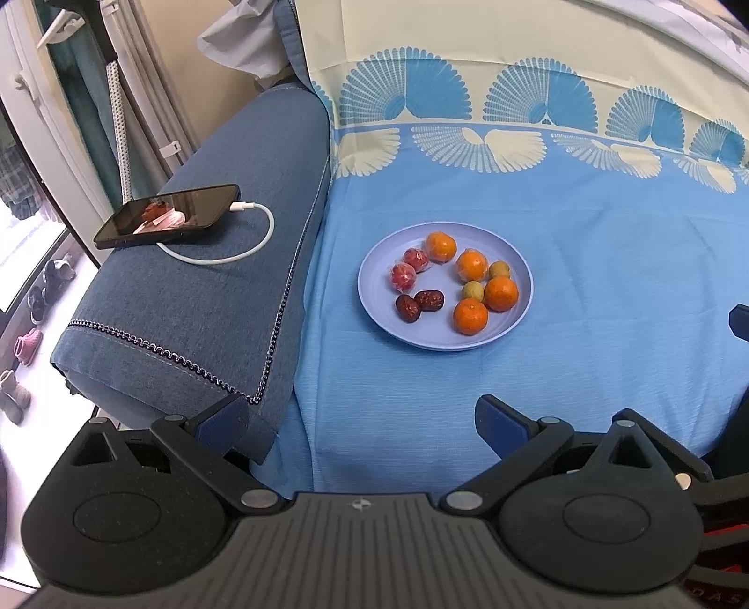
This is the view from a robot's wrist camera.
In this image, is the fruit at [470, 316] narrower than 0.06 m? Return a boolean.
True
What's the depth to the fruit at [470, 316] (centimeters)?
34.0 cm
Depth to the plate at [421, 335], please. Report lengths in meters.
0.362 m
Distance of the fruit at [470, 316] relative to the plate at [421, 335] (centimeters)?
5.6 cm
